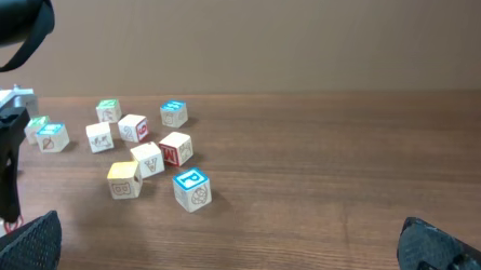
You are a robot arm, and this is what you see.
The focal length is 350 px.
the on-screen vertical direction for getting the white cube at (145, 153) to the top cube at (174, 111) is up
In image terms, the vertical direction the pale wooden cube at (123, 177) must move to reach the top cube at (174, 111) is up.
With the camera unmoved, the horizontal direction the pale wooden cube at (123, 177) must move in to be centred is right.
